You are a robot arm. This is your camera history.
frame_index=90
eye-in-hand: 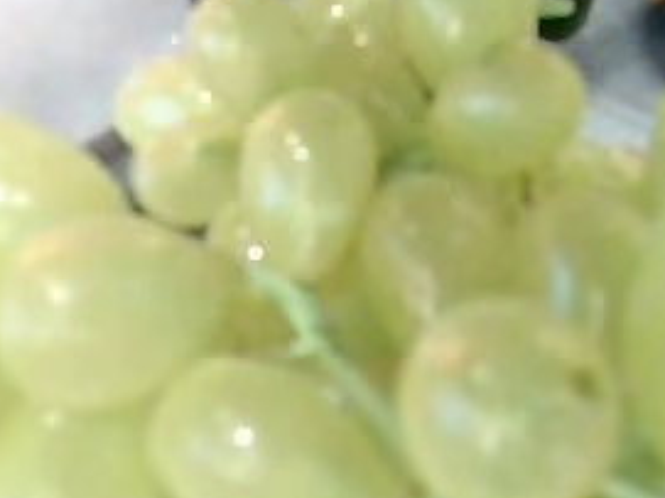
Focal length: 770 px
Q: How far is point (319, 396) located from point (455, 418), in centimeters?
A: 2.0 centimetres
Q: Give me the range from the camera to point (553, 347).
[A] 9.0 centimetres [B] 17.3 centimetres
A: A
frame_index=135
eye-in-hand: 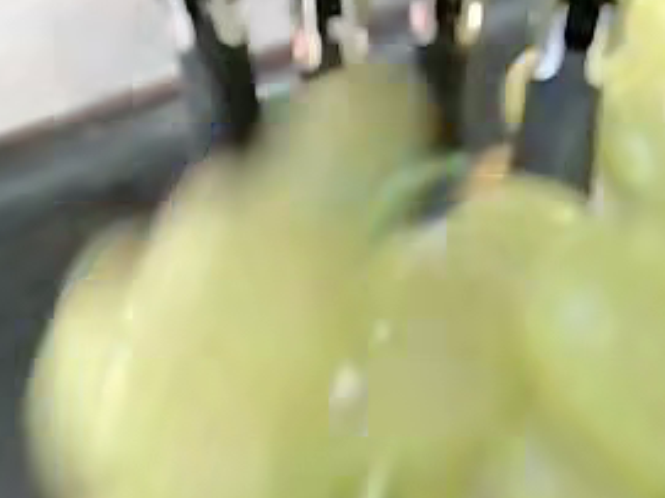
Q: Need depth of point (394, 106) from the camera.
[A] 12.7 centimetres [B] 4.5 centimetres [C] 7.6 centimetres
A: A
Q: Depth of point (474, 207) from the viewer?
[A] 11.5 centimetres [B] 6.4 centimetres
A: A
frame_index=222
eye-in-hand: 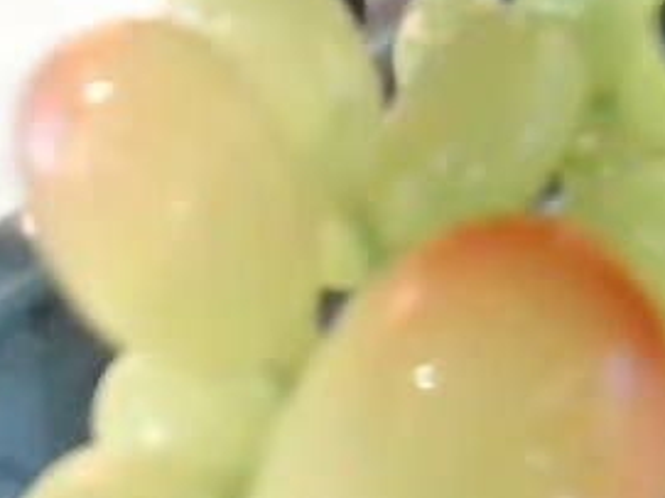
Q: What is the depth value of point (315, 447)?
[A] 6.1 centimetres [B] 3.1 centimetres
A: A
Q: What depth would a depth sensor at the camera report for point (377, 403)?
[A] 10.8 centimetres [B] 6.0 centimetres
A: B
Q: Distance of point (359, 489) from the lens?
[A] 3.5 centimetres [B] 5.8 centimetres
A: B
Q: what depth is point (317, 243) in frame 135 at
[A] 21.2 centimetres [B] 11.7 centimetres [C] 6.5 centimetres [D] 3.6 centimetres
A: B
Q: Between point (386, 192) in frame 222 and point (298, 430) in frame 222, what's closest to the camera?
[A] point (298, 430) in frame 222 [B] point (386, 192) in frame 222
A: A
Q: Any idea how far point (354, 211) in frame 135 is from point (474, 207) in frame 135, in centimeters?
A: 1.9 centimetres
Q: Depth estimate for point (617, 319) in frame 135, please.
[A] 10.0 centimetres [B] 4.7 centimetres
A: A
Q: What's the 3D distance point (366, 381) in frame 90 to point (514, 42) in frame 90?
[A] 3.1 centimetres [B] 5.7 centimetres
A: B
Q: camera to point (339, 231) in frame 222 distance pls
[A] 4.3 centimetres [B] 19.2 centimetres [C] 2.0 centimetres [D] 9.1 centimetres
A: D
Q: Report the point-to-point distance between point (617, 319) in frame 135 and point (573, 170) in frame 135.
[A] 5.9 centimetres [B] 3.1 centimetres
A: B
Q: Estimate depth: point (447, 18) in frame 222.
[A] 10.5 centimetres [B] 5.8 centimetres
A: A
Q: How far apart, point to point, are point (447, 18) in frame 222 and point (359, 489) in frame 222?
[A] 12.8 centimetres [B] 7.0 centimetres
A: B
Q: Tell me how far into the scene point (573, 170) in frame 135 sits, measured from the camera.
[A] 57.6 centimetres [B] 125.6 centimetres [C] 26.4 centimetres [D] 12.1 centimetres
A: D
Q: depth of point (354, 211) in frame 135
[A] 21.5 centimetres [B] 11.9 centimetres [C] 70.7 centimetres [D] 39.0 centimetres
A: B
